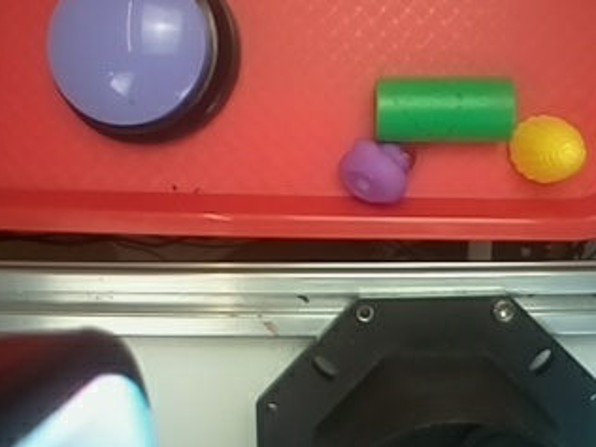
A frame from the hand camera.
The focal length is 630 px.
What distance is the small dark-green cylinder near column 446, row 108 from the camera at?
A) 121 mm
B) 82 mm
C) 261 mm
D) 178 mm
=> C
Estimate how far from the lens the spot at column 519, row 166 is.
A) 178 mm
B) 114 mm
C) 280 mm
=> C
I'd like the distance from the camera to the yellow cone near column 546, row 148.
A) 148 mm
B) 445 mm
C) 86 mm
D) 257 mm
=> D
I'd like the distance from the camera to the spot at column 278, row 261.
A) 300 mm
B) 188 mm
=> A
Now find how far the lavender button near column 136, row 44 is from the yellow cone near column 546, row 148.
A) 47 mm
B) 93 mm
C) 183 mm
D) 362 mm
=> C
